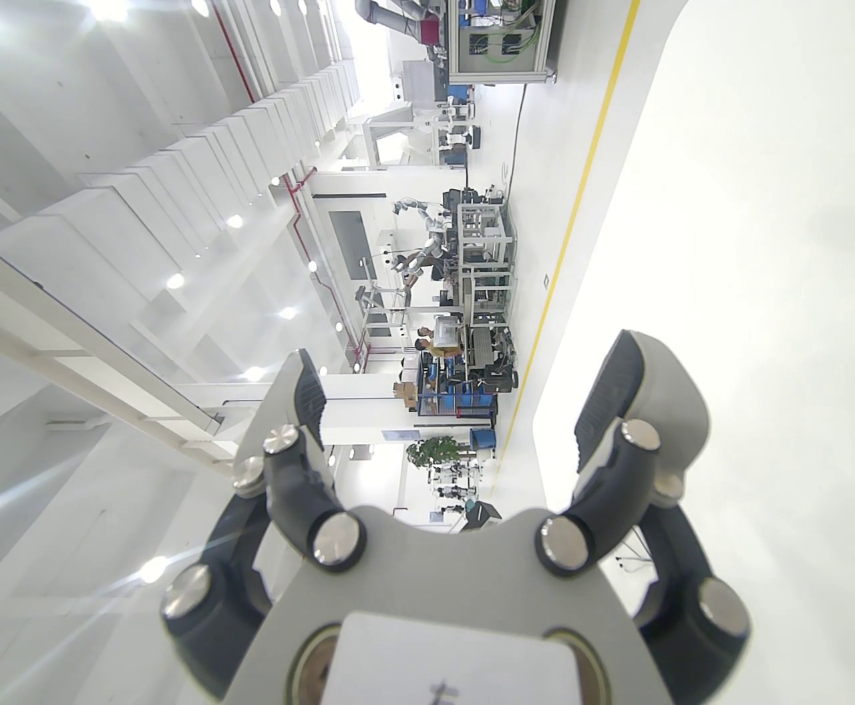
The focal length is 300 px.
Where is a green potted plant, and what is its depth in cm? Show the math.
Pixel: (429, 451)
Edges: (407, 456), (457, 447)
Size in the image = sqrt((457 - 407)^2 + (456 - 447)^2) = 51 px
True size: about 107.6 cm
Depth = focal length * true size / size in the image = 300 * 107.6 / 51 = 632.9 cm
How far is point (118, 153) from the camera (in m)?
3.405
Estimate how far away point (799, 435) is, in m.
0.221
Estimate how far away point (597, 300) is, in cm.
53.2
